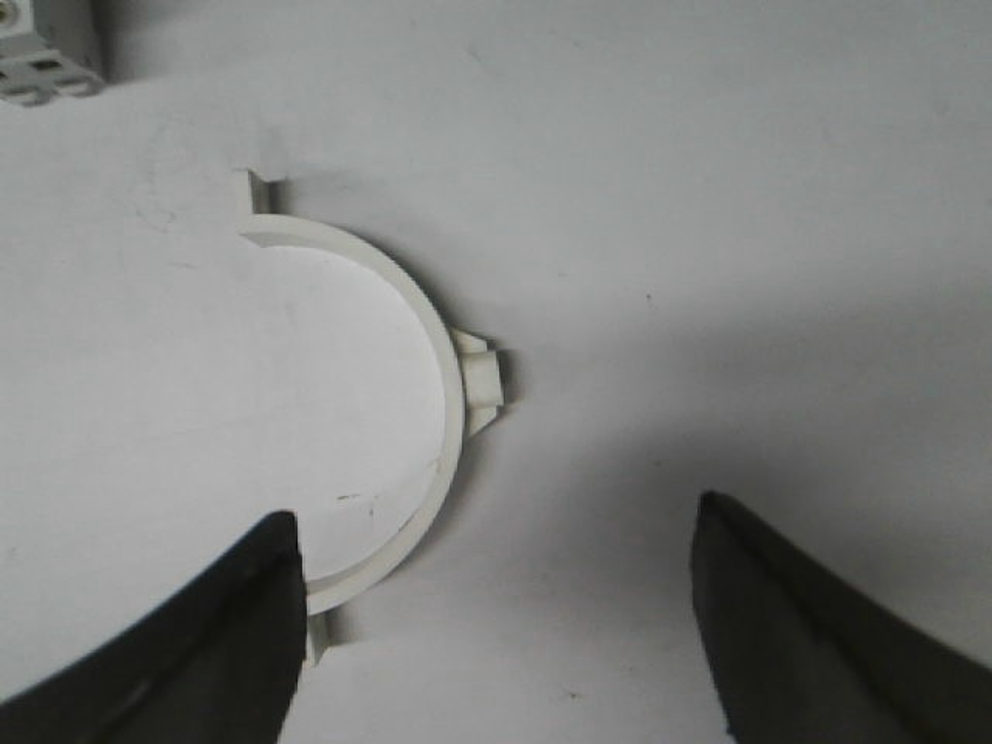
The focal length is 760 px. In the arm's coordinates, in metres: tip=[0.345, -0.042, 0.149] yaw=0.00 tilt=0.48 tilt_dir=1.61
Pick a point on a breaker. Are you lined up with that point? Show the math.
Breaker: pixel (50, 45)
Spot straight below the gripper: (516, 500)
Offset right in the image ≈ -0.134 m
Offset up in the image ≈ 0.139 m
Image right, in the arm's axes = (cos(yaw), sin(yaw)) = (cos(0.00), sin(0.00)) = (1.000, 0.000)
Image up, in the arm's axes = (-sin(yaw), cos(yaw)) = (0.000, 1.000)
Move = offset right * image right + offset up * image up = -0.134 * (1.000, 0.000) + 0.139 * (0.000, 1.000) = (-0.134, 0.139) m
New position = tip + move = (0.345, -0.042) + (-0.134, 0.139) = (0.211, 0.097) m
Length of the move = sqrt((-0.134)^2 + 0.139^2) = 0.193 m
Lined up (within 0.02 m)? 0.193 >= 0.02, so no
